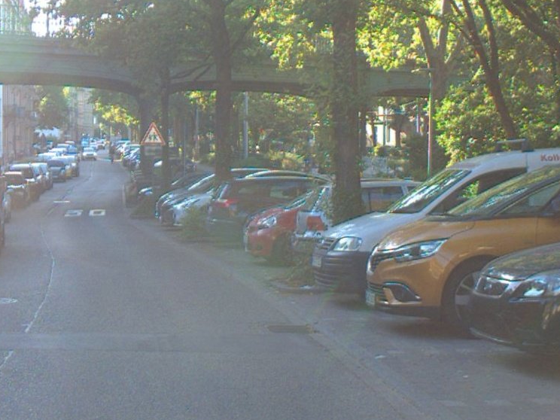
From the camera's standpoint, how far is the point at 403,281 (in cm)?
1187

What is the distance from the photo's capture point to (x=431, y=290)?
1173 cm

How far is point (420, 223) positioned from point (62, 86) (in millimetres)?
49785

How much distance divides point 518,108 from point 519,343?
102ft

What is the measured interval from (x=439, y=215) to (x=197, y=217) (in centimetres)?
1705

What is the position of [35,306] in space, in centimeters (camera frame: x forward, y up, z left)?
(1397, -108, 285)

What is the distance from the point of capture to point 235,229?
87.4ft

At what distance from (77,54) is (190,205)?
21.1 m

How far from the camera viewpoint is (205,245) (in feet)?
90.1

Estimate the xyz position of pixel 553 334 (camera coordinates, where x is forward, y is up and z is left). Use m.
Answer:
(9.33, -0.88, -2.02)

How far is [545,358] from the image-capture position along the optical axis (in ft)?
34.0

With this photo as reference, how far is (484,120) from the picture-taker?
40414 millimetres

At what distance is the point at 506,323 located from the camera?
975cm

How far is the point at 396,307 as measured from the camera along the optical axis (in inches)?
468

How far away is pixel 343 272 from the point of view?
14.4 meters

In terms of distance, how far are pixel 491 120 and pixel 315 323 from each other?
28786mm

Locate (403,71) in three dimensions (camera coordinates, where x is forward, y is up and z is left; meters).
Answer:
(62.86, 6.78, -6.28)

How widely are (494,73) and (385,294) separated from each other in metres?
26.1
